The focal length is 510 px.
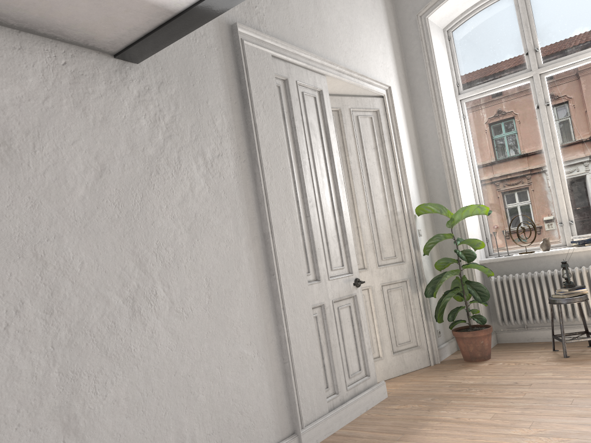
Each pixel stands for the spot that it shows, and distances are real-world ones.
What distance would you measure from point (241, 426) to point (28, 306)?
143cm

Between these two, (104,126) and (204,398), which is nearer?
(104,126)

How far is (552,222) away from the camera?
5561 millimetres

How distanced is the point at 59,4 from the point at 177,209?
1.15 meters

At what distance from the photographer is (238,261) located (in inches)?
126

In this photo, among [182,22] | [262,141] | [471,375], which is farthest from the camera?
[471,375]

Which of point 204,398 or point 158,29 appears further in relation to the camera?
point 204,398

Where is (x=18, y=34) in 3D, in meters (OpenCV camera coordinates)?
(-1.25, -0.87, 2.32)

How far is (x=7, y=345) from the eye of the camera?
2060 millimetres

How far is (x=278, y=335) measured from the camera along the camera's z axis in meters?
3.38

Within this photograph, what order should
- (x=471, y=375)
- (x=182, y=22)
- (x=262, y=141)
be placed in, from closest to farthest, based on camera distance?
(x=182, y=22)
(x=262, y=141)
(x=471, y=375)

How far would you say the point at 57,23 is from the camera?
232cm

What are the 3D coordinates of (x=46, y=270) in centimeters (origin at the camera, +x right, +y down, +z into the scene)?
(-109, 19, 224)

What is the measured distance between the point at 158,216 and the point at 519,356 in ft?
12.7

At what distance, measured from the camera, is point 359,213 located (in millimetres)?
4994

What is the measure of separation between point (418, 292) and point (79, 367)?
367cm

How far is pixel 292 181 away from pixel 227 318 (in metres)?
1.28

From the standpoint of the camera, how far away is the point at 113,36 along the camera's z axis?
251 cm

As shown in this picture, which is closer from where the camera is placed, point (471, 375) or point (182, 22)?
point (182, 22)

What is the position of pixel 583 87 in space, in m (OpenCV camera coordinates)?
(3.01, -1.44, 5.34)

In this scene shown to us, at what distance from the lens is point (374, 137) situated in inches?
207

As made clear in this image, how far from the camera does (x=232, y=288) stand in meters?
3.12

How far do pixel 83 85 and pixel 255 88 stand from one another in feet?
4.49
